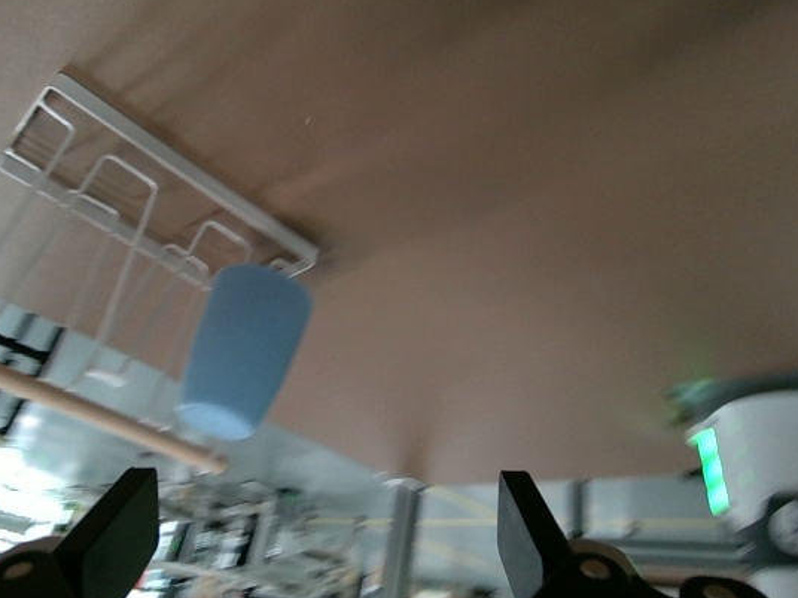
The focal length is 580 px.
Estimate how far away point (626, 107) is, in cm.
30.7
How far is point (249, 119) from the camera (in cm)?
36.8
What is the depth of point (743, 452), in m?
0.524
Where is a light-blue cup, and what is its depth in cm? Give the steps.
Location: (244, 350)
Opposite edges: (209, 435), (273, 270)
Size in pixels = sqrt((273 - 209)^2 + (435 - 270)^2) = 177 px
Physical size: about 12.1 cm
Depth = focal length * physical size / size in pixels = 580 * 12.1 / 177 = 39.6 cm
